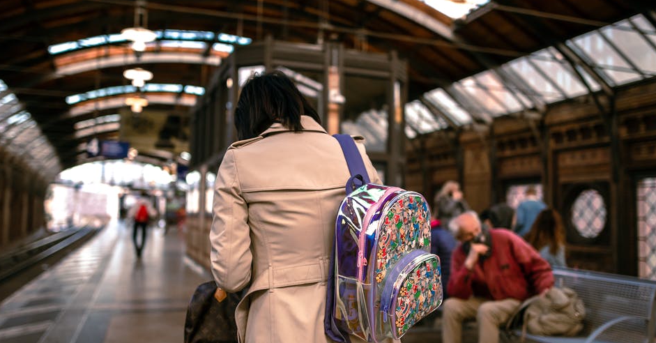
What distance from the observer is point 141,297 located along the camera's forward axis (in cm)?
837

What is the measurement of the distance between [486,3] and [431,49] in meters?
3.21

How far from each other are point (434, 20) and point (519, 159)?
4.75 metres

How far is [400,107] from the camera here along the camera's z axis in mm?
10377

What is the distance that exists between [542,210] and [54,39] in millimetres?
14816

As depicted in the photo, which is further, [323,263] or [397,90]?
[397,90]

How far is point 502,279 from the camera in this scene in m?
4.47

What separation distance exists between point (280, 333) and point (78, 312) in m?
6.55

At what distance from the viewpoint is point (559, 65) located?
45.6 ft

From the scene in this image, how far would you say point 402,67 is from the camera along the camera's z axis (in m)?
10.4

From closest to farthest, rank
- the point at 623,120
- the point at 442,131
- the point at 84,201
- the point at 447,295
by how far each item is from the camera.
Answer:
1. the point at 447,295
2. the point at 623,120
3. the point at 442,131
4. the point at 84,201

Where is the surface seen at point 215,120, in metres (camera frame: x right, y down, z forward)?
(-2.53, -1.13, 12.07)

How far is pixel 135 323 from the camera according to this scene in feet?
21.0

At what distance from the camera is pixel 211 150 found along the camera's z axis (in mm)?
12490

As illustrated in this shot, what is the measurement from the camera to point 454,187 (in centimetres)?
746

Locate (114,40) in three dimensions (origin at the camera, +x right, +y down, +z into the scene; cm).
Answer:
(-705, -432, 1778)

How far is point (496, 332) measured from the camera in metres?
4.25

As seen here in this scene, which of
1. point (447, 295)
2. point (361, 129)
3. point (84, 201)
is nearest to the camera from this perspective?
point (447, 295)

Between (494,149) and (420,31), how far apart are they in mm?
4265

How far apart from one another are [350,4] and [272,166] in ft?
46.8

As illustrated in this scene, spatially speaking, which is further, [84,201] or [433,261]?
[84,201]

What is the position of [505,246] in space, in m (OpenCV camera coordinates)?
(1.48, 0.63, 4.52)

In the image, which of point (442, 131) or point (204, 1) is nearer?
point (204, 1)
